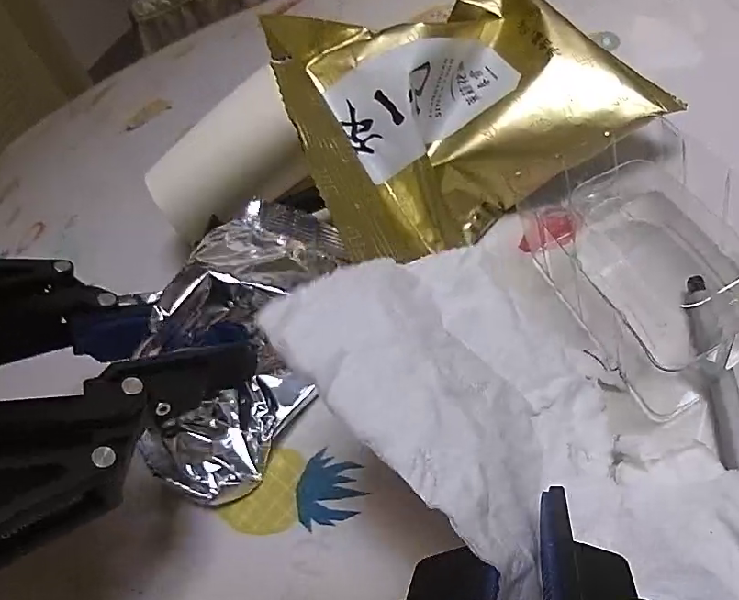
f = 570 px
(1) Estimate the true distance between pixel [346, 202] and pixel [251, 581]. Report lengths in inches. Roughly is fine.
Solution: ~5 in
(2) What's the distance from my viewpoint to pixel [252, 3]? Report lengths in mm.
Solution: Close to 1138 mm.
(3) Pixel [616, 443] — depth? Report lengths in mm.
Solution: The camera is 140 mm from pixel [616, 443].
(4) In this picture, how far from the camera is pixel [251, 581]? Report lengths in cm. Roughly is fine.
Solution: Roughly 17 cm from the viewpoint.
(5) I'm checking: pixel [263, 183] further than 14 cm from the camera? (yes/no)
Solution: Yes
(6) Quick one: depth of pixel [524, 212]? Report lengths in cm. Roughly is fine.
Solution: 21 cm.
